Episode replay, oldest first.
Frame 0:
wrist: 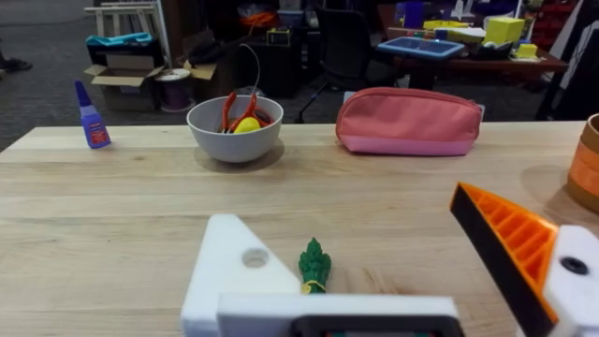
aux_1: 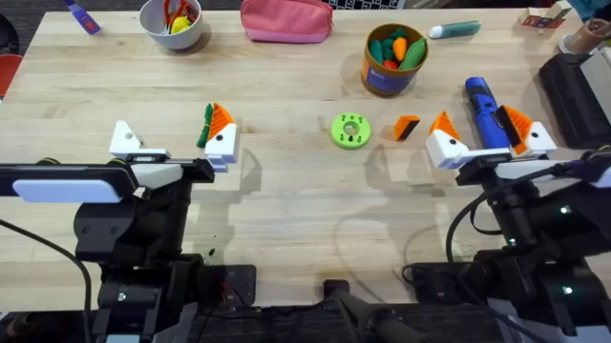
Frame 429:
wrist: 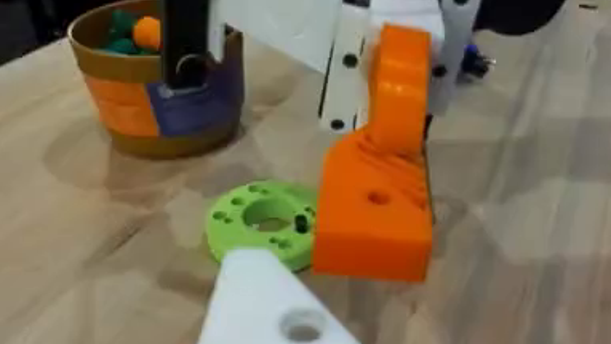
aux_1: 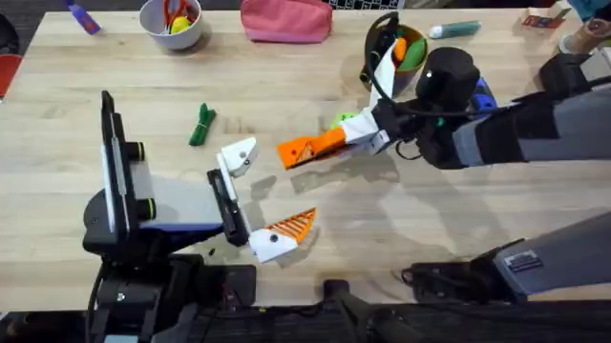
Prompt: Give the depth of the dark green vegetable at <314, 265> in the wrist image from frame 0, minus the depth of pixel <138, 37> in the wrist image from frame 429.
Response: -175 mm

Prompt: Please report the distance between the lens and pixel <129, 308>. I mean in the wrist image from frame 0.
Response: 338 mm

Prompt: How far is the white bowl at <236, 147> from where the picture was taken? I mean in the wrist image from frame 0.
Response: 514 mm

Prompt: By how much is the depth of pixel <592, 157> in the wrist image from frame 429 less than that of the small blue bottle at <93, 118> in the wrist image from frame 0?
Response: 100 mm

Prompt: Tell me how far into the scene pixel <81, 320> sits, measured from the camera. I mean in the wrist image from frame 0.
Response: 327 mm

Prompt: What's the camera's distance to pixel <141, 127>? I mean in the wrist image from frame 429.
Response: 497 mm

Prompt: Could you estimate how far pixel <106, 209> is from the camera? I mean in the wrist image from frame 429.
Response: 471 mm

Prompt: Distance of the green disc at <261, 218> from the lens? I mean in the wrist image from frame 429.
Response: 439 mm

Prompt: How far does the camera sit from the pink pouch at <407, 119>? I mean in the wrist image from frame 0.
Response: 560 mm

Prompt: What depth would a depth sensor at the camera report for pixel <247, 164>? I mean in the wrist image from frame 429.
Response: 513 mm

